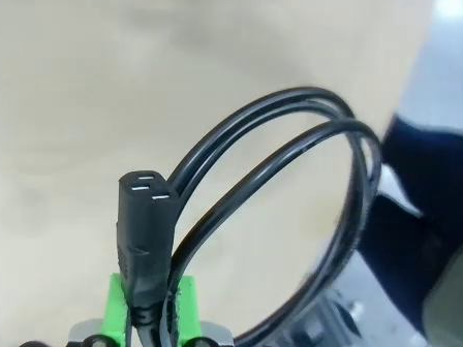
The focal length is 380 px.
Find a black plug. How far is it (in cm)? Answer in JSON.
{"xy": [148, 213], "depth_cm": 11.1}
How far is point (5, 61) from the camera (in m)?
0.258
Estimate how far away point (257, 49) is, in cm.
28.8
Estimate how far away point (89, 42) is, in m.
0.265
